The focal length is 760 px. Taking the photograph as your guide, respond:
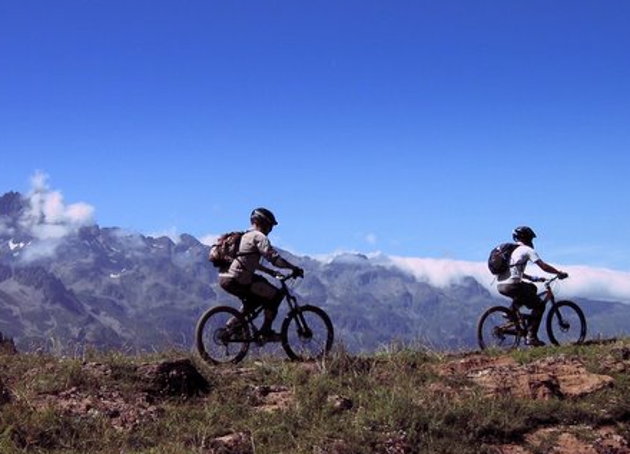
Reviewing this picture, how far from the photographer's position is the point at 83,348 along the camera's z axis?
14412 millimetres

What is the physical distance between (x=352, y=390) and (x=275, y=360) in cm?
250

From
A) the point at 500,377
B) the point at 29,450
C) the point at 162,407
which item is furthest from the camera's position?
the point at 500,377

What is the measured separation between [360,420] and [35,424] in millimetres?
4536

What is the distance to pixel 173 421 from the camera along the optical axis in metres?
11.0

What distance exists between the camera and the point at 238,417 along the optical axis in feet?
37.2

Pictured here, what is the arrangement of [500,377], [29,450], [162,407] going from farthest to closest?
[500,377] > [162,407] > [29,450]

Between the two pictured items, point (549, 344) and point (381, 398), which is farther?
point (549, 344)

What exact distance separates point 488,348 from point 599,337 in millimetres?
2968

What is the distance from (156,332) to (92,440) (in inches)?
279

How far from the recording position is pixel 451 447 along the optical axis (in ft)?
36.5

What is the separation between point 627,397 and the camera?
13144 millimetres

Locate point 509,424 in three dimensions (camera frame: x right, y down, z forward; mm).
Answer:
(3078, 3139, 11846)

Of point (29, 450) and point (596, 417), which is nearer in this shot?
point (29, 450)

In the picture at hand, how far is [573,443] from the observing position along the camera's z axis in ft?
38.7

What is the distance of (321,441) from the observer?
35.0 feet

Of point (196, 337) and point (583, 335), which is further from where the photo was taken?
point (583, 335)

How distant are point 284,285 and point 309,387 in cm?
354

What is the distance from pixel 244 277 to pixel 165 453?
588 centimetres

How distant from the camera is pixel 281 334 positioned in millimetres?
15559

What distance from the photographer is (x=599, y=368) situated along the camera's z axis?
14.2m

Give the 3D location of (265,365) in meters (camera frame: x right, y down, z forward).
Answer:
(-0.89, 2.51, 13.65)

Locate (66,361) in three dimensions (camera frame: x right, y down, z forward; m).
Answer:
(-4.08, 2.22, 12.58)
